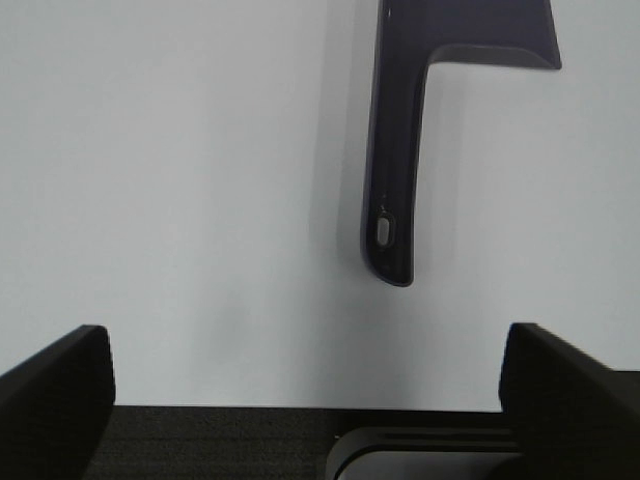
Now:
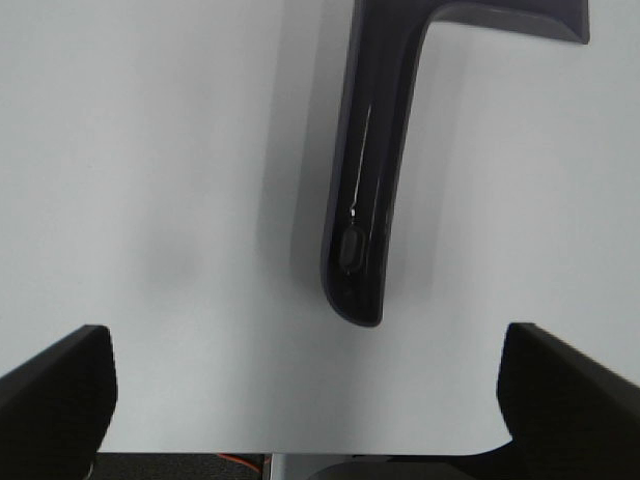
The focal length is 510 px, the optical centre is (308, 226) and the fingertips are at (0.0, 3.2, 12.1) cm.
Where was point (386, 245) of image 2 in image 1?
[412, 227]
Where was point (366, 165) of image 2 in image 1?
[391, 171]
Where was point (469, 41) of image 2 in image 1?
[465, 76]
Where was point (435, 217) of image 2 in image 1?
[452, 211]
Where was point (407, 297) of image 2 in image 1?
[434, 272]
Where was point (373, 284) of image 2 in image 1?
[404, 255]
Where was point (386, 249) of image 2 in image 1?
[412, 230]
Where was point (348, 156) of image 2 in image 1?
[375, 165]
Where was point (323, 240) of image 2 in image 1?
[361, 227]
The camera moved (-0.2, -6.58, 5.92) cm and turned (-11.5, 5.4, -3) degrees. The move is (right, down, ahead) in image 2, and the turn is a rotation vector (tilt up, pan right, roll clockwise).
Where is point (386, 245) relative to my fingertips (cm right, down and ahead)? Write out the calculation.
In image 1: (412, 227)
Lens distortion: small
Corrected for the turn = (412, 227) rotated by (11.5, -5.4, 3) degrees = (367, 128)
Disparity in y = 128 - 245 = -117 px
Pixels from centre = 128 - 226 = -98 px
Depth = (focal length * move down - pixels from centre * move ahead) / disparity = (510 * (-6.58) - (-98) * 5.92) / (-117) = (-3355.8 - (-580.16)) / (-117) = -2775.64 / (-117) = 23.7 cm
Right of the camera = (x - centre x) * depth / focal length = (386 - 308) * 23.7 / 510 = 3.6 cm
Down from the camera = (y - centre y) * depth / focal length = (245 - 226) * 23.7 / 510 = 0.9 cm
Offset = (right, down, depth) - fingertips = (3.6, 0.9, 23.7) - (0.0, 3.2, 12.1) = (3.6, -2.3, 11.6) cm
If I closed now, would that point be between the fingertips? no
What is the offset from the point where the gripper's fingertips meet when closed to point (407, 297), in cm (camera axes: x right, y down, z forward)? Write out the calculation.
In image 1: (434, 272)
Lens distortion: small
Corrected for the turn = (434, 272) rotated by (11.5, -5.4, 3) degrees = (384, 175)
Disparity in y = 175 - 297 = -122 px
Pixels from centre = 175 - 226 = -51 px
Depth = (focal length * move down - pixels from centre * move ahead) / disparity = (510 * (-6.58) - (-51) * 5.92) / (-122) = (-3355.8 - (-301.92)) / (-122) = -3053.88 / (-122) = 25.0 cm
Right of the camera = (x - centre x) * depth / focal length = (407 - 308) * 25.0 / 510 = 4.9 cm
Down from the camera = (y - centre y) * depth / focal length = (297 - 226) * 25.0 / 510 = 3.5 cm
Offset = (right, down, depth) - fingertips = (4.9, 3.5, 25.0) - (0.0, 3.2, 12.1) = (4.9, 0.3, 12.9) cm
If I closed now, would that point be between the fingertips? no
